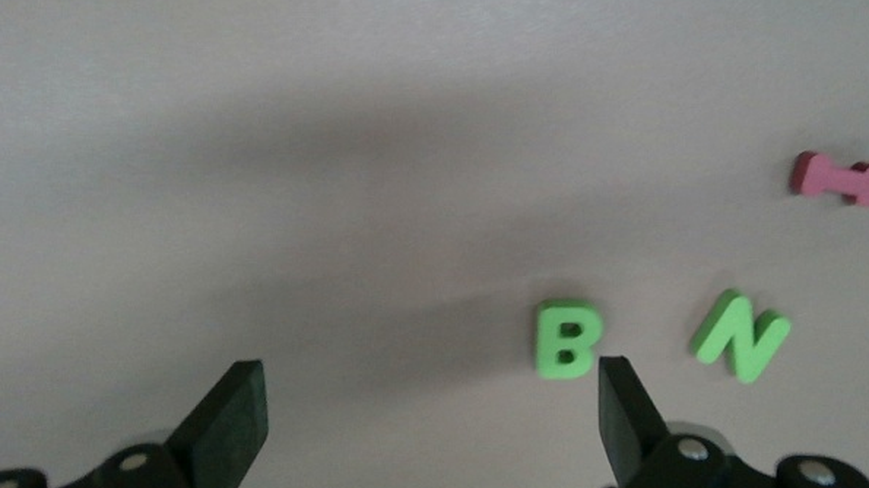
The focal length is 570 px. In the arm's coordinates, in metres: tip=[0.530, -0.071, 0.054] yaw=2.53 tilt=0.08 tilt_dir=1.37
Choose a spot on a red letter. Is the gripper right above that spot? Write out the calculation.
Red letter: pixel (840, 178)
Where the gripper would land: (436, 283)
Gap right in the picture ≈ 0.158 m
Gap up in the picture ≈ 0.040 m
Picture right, in the arm's axes = (cos(yaw), sin(yaw)) = (cos(2.53), sin(2.53)) = (-0.819, 0.574)
Picture up, in the arm's axes = (-sin(yaw), cos(yaw)) = (-0.574, -0.819)
Move = gap right * picture right + gap up * picture up = 0.158 * (-0.819, 0.574) + 0.040 * (-0.574, -0.819) = (-0.152, 0.058) m
Target = tip + move = (0.530, -0.071) + (-0.152, 0.058) = (0.378, -0.013) m
Distance to move = sqrt((-0.152)^2 + 0.058^2) = 0.163 m
Lined up (within 0.02 m)? 0.163 >= 0.02, so no
